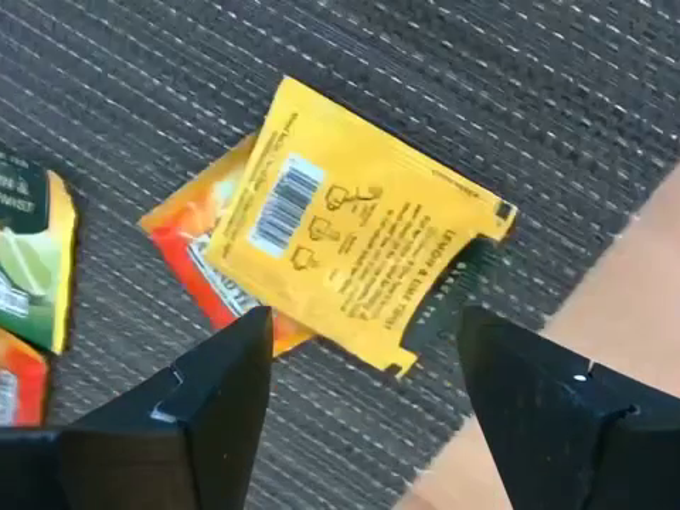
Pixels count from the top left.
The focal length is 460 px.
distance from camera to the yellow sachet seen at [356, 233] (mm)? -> It's roughly 139 millimetres from the lens.
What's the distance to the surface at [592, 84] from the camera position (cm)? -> Its depth is about 12.1 centimetres.
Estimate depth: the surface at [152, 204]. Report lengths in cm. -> I'd estimate 16.2 centimetres.
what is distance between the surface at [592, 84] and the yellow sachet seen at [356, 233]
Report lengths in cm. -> My estimate is 7.4 centimetres.
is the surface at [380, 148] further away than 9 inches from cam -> No
